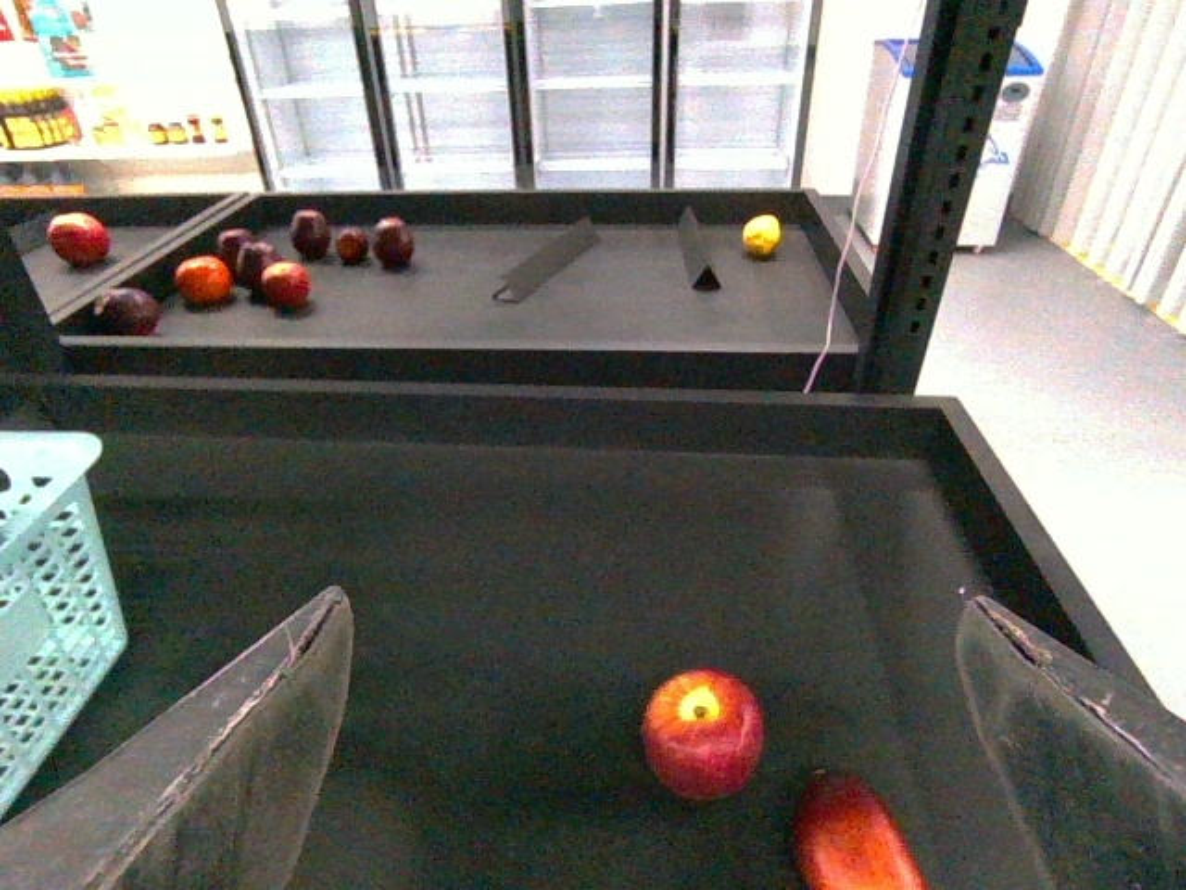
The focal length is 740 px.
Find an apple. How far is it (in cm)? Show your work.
Pixel: (703, 733)
Endpoints: (704, 668), (704, 800)
Size in pixels = 800 - 668 = 132 px
Real size: about 8.8 cm
Distance = focal length * real size / size in pixels = 740 * 8.8 / 132 = 49.3 cm
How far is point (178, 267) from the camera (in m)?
1.182
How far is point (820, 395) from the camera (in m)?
0.797
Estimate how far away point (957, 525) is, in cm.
71.5
